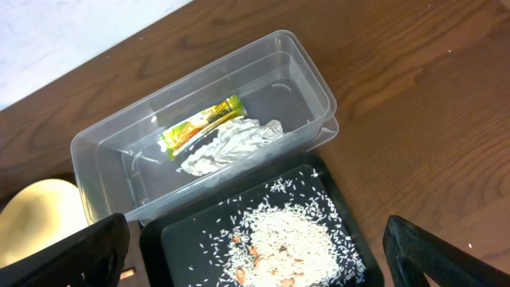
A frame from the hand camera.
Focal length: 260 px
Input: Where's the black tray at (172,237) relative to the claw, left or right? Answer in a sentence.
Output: To line up with the black tray, the gripper must shift left.
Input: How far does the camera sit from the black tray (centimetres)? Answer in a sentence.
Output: The range from the camera to the black tray is 37.6 centimetres.
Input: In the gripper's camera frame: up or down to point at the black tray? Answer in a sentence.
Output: In the wrist camera frame, the gripper points at the black tray by going down.
